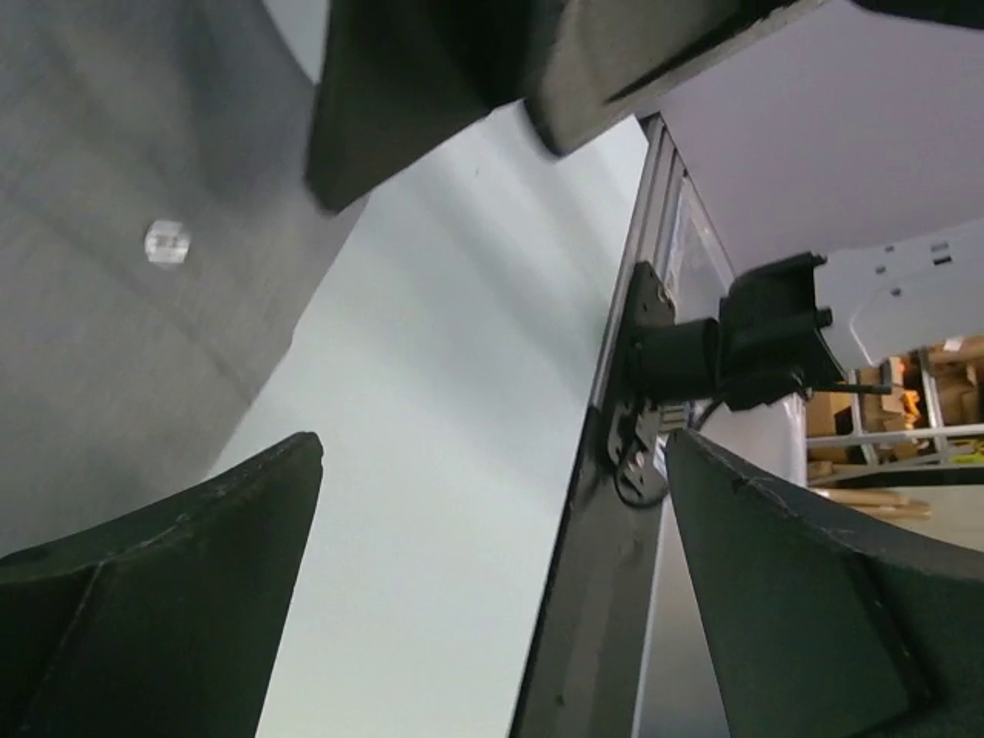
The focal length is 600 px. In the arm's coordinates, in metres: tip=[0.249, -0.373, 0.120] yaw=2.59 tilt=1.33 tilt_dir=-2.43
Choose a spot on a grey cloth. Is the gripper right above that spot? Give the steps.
Grey cloth: at (148, 111)
Spot straight below the gripper: (257, 469)
Offset right in the image ≈ -0.058 m
Offset up in the image ≈ 0.113 m
Image right, in the arm's axes = (cos(yaw), sin(yaw)) = (cos(2.59), sin(2.59)) = (-0.852, 0.524)
Image up, in the arm's axes = (-sin(yaw), cos(yaw)) = (-0.524, -0.852)
Move = offset right × image right + offset up × image up = -0.058 × (-0.852, 0.524) + 0.113 × (-0.524, -0.852) = (-0.010, -0.127) m
New position = tip + move = (0.249, -0.373) + (-0.010, -0.127) = (0.239, -0.500) m
Length of the move = √((-0.010)² + (-0.127)²) = 0.127 m
Lined up (within 0.02 m)? 0.127 ≥ 0.02, so no
